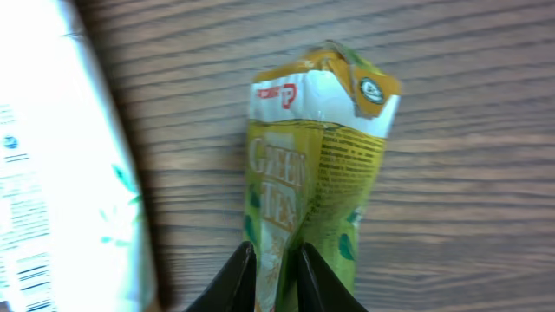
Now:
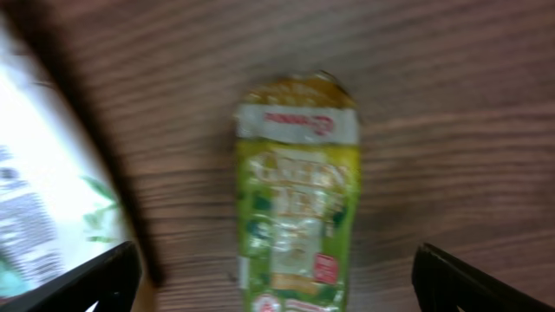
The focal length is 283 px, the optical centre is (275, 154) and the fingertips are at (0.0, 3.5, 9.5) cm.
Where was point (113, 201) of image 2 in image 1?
[134, 194]
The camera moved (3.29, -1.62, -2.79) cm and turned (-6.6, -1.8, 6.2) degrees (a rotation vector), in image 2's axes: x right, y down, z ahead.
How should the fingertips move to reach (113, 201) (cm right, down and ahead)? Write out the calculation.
Match in image 1: (134, 194)
Lens distortion: small
With the camera's turn undone = (134, 194) rotated by (6.6, 1.8, -6.2) degrees = (150, 175)
Disparity in x = 150 - 113 = 37 px
Pixels from centre = 150 - 275 = -125 px
Depth = (focal length * move right - pixels from centre * move ahead) / disparity = (283 * 3.29 - (-125) * (-2.79)) / 37 = (931.07 - 348.75) / 37 = 582.32 / 37 = 15.7 cm
Right of the camera = (x - centre x) * depth / focal length = (113 - 275) * 15.7 / 283 = -9.0 cm
Down from the camera = (y - centre y) * depth / focal length = (201 - 154) * 15.7 / 283 = 2.6 cm
From the fingertips = (right, down, depth) - fingertips = (-9.0, 2.6, 15.7) - (0.0, 3.5, 9.5) = (-9.0, -0.9, 6.2) cm
Between the fingers? no
